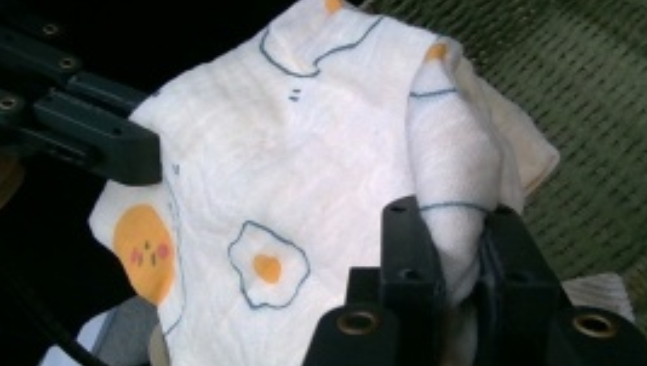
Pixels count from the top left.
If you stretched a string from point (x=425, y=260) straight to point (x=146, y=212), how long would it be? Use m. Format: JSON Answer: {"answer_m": 0.145}
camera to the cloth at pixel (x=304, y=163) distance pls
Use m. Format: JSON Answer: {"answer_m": 0.159}
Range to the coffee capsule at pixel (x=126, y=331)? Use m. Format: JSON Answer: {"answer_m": null}
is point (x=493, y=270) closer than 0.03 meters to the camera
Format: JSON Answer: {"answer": false}
